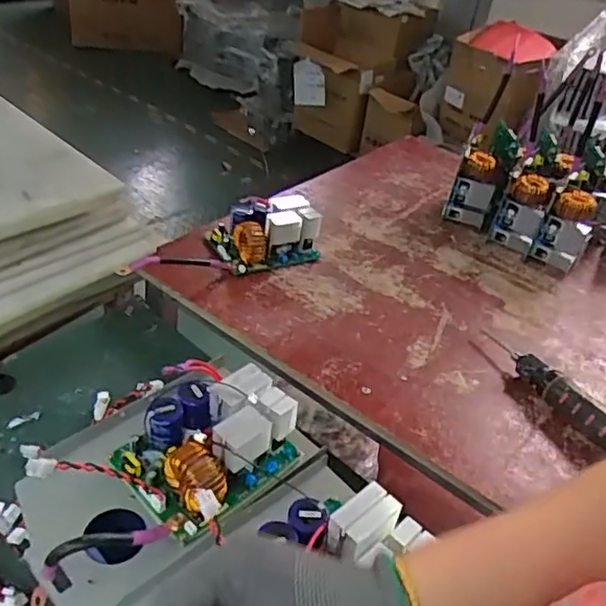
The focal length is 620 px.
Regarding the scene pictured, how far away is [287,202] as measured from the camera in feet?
3.126

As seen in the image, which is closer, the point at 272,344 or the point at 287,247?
the point at 272,344

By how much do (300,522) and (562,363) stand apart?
480 mm

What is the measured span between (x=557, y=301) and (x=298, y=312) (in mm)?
411

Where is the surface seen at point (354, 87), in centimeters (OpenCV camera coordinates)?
(22.8, -95.0, 271.8)

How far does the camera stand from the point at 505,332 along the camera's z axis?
2.860ft

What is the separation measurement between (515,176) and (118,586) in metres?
0.815

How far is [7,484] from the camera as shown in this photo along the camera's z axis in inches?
26.11

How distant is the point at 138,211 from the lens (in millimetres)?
2513

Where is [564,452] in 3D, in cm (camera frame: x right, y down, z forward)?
(29.7, 17.0, 70.0)

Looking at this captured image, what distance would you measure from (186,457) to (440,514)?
0.666 metres

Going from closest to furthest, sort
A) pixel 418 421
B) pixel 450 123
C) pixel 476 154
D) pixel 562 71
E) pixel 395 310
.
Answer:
pixel 418 421, pixel 395 310, pixel 476 154, pixel 562 71, pixel 450 123

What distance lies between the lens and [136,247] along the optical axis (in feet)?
2.931

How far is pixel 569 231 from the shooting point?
99.4 cm

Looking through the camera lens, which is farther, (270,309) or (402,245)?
(402,245)

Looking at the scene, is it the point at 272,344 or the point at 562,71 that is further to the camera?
the point at 562,71

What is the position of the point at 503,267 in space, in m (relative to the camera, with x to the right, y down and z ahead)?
(0.329, -0.058, 1.016)

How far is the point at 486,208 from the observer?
1.101 m

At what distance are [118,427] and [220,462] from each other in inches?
5.40

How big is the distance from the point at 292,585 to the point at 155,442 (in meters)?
0.321

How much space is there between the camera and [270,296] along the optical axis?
87.1 centimetres

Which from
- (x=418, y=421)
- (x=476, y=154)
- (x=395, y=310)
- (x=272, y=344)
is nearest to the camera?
(x=418, y=421)

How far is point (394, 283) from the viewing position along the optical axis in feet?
3.062
